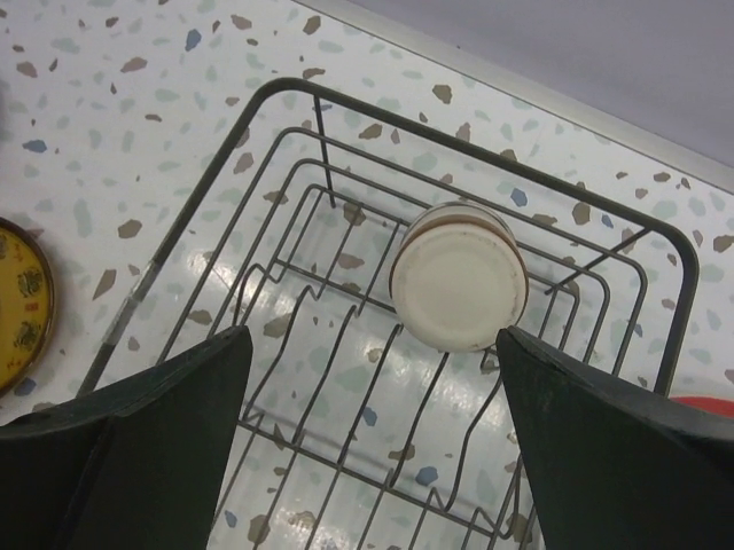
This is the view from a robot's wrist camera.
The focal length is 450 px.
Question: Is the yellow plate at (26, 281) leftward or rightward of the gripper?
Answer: left

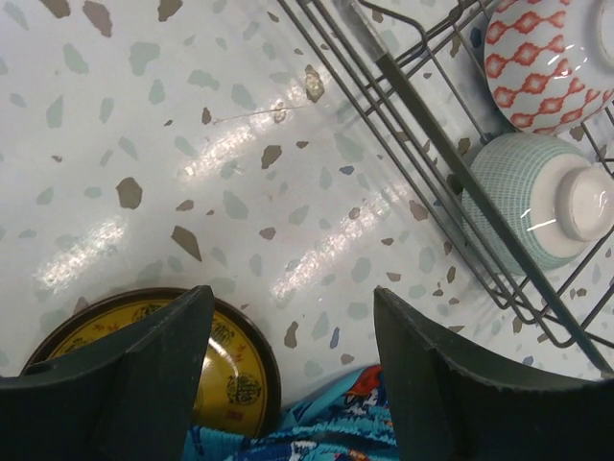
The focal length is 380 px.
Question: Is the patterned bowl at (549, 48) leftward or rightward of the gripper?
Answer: right

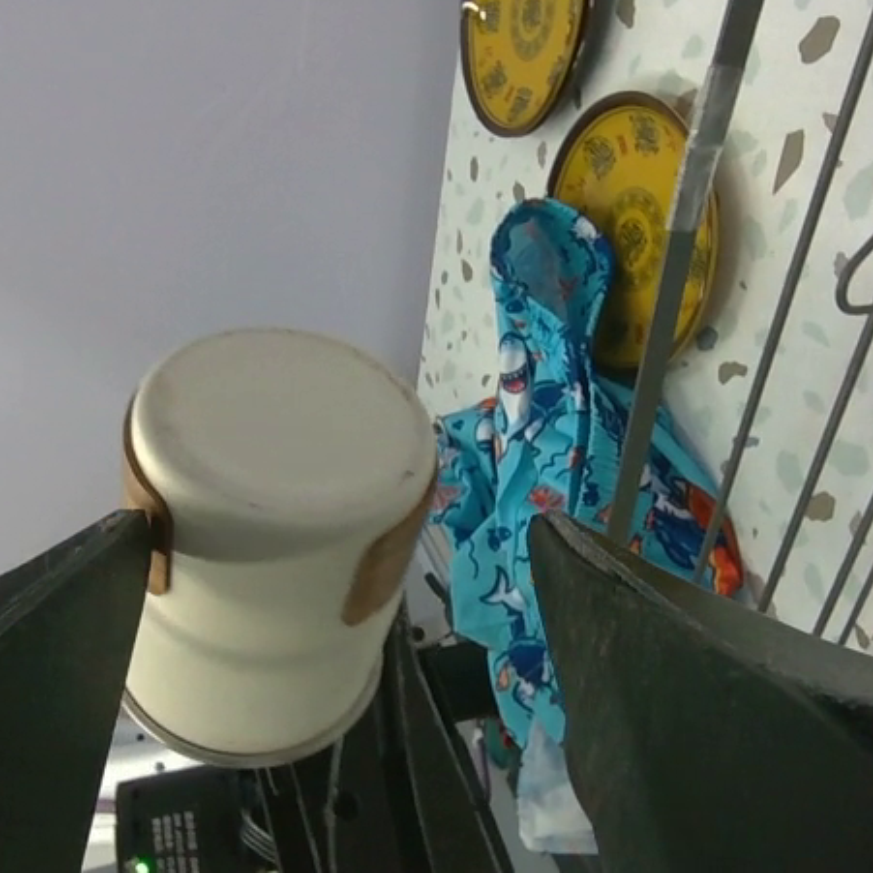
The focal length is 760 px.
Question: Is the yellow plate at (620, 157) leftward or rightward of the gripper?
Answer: right

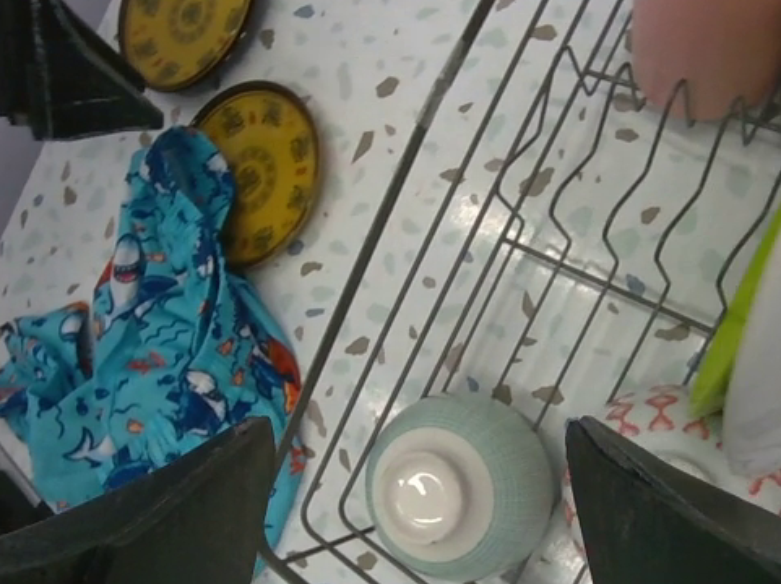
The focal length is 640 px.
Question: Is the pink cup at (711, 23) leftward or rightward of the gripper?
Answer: right

